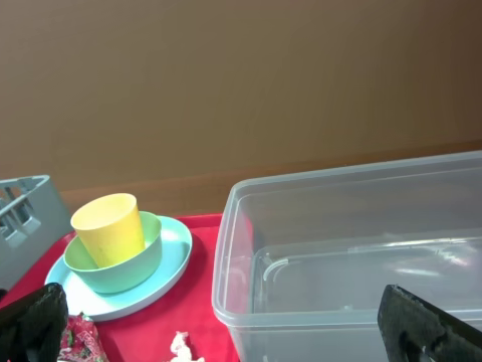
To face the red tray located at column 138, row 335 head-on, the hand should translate 84 millimeters left and 199 millimeters down.
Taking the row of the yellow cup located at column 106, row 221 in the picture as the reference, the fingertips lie below it.
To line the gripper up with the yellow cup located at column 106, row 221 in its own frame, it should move 128 millimeters left and 117 millimeters down.
